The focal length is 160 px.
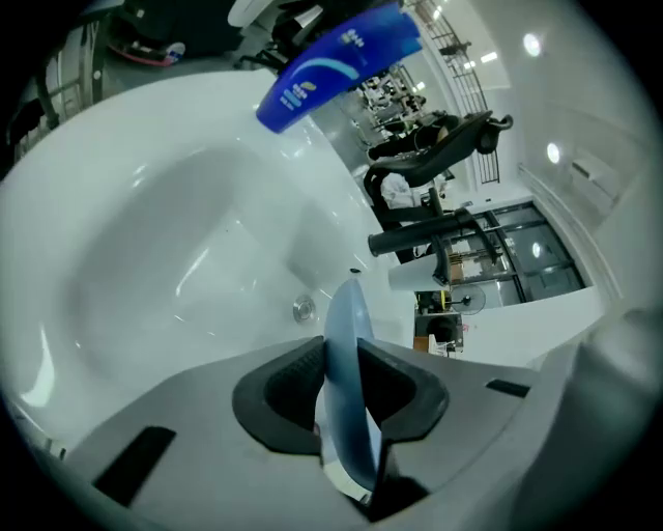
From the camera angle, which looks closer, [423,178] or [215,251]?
[215,251]

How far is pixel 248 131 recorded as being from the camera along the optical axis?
0.11 m

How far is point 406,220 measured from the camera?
602 mm

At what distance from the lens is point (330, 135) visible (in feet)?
4.06

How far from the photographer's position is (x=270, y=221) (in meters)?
0.14

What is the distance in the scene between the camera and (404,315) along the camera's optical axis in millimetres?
411

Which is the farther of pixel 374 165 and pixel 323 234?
pixel 374 165

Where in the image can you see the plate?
(343, 399)

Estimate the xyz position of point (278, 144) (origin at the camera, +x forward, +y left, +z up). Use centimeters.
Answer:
(14.1, 6.2, 13.0)

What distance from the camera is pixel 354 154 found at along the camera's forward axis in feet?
5.09

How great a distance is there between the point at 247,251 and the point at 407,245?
245 millimetres

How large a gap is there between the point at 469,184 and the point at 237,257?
245.54 inches

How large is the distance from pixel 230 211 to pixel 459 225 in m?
0.30

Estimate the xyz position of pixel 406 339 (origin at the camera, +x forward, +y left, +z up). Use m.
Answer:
(0.415, -0.213, -0.229)

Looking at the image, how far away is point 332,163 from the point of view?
0.690 ft

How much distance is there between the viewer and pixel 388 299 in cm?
33.7

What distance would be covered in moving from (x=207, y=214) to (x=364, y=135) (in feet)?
8.92

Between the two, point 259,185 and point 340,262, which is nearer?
point 259,185
